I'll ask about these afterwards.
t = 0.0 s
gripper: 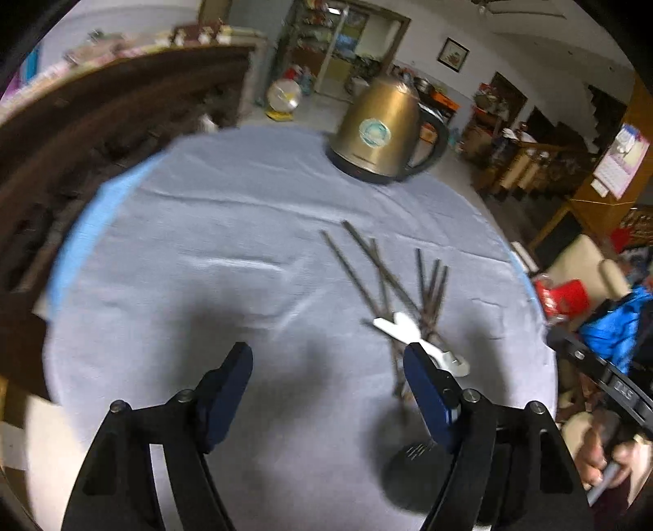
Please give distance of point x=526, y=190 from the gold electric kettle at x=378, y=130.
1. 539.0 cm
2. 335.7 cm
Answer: 2. 335.7 cm
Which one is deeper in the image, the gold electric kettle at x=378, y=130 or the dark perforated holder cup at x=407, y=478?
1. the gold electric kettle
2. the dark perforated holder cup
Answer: 1. the gold electric kettle
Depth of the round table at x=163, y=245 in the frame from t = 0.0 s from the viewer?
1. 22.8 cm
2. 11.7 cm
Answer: 1. 22.8 cm
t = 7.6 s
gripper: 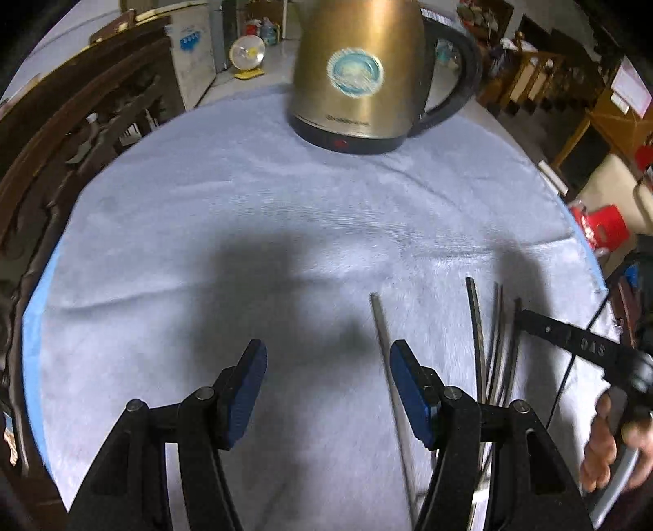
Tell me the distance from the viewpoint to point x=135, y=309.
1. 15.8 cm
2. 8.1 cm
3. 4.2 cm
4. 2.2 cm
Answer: 1. 15.8 cm
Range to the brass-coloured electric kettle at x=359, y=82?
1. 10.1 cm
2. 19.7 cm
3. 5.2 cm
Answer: 2. 19.7 cm
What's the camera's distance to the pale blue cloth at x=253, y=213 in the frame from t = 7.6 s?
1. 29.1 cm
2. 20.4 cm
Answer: 2. 20.4 cm
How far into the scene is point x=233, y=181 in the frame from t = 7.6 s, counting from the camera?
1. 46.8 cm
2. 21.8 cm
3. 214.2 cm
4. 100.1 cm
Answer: 2. 21.8 cm
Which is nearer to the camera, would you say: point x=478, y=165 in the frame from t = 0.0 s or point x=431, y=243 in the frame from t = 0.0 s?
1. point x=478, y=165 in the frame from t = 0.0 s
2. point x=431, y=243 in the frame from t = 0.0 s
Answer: 2. point x=431, y=243 in the frame from t = 0.0 s
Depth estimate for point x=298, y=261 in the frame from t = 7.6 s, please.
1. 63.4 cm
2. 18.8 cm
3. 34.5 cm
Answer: 2. 18.8 cm
